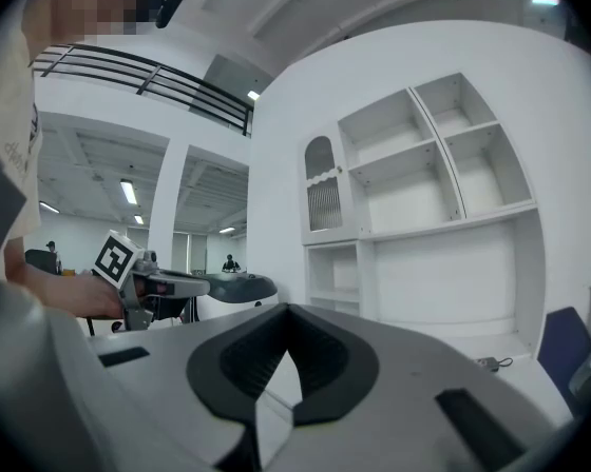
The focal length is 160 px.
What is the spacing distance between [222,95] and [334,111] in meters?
2.07

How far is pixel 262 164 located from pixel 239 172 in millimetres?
542

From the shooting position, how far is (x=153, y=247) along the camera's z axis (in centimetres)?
107.2

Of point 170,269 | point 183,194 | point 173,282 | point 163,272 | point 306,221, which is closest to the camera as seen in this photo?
point 173,282

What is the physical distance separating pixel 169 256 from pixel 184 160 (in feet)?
3.20

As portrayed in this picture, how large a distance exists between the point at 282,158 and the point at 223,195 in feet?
7.63

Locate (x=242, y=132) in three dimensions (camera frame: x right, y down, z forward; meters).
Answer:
(-0.827, -1.617, 2.101)

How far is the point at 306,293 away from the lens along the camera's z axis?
81.1cm

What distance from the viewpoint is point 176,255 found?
17.348ft

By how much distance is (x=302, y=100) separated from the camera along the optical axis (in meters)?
1.29

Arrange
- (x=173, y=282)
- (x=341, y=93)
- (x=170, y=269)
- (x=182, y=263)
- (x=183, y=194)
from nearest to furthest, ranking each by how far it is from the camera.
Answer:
1. (x=173, y=282)
2. (x=341, y=93)
3. (x=170, y=269)
4. (x=183, y=194)
5. (x=182, y=263)

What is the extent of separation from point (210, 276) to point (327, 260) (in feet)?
2.54

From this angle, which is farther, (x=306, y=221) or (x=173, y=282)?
(x=306, y=221)

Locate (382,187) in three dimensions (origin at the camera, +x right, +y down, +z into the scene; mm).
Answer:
(491, -268, 807)

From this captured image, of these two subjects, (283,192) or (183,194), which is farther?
(183,194)

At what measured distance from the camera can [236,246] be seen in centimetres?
620.0

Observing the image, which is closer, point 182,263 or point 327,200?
point 327,200

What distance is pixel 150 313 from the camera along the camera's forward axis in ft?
0.65

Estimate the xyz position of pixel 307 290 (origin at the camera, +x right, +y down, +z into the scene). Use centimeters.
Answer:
(6.4, 28.3, 80.9)

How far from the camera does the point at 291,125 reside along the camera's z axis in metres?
1.37

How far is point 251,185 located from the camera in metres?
1.80

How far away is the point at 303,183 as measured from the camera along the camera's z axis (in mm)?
870

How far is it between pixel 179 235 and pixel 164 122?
5609mm
